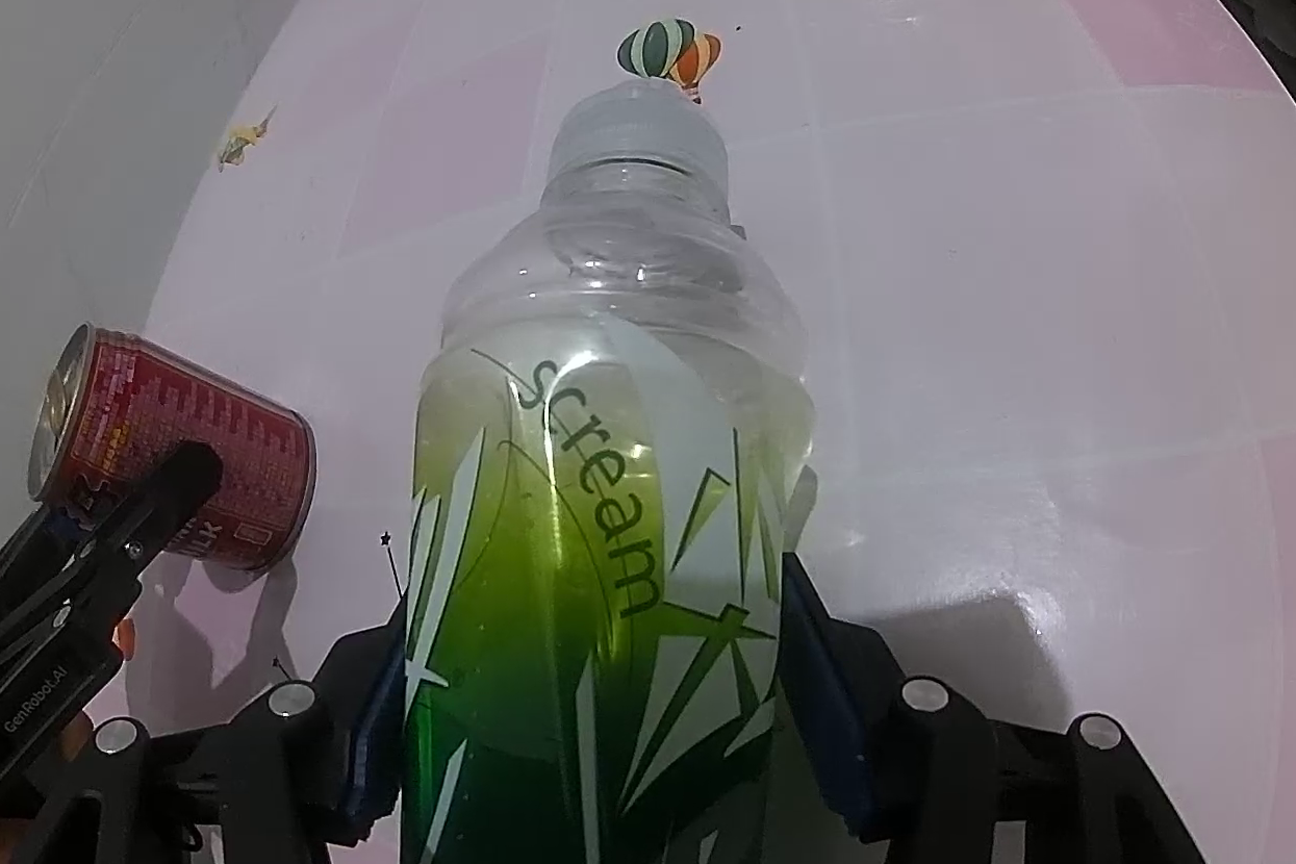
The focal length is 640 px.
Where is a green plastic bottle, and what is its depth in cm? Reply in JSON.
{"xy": [612, 439], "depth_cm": 8.2}
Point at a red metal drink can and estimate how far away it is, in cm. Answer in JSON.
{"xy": [121, 402], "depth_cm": 14.5}
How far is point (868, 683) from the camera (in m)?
0.078
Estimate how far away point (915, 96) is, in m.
0.148
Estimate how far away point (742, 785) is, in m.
0.075
